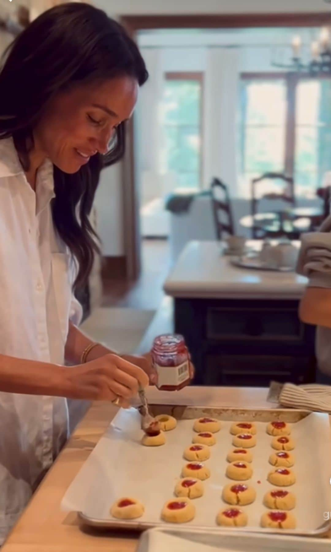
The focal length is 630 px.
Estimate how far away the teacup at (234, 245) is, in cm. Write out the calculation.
Edges: (225, 244), (245, 244)
Real span ≈ 7.7 cm
Span in the image = 245 - 225 = 20 px
Depth = focal length * real span / span in the image = 630 * 7.7 / 20 = 242.6 cm
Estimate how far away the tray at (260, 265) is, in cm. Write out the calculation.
Edges: (230, 259), (294, 267)
Real span ≈ 23.2 cm
Span in the image = sqrt((294 - 230)^2 + (267 - 259)^2) = 64 px
Depth = focal length * real span / span in the image = 630 * 23.2 / 64 = 228.4 cm
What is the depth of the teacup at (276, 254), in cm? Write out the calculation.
Edges: (259, 255), (297, 255)
Real span ≈ 13.4 cm
Span in the image = 297 - 259 = 38 px
Depth = focal length * real span / span in the image = 630 * 13.4 / 38 = 222.2 cm
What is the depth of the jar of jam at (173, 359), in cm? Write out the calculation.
Edges: (170, 333), (170, 390)
Real span ≈ 9.0 cm
Span in the image = 390 - 333 = 57 px
Depth = focal length * real span / span in the image = 630 * 9.0 / 57 = 99.5 cm
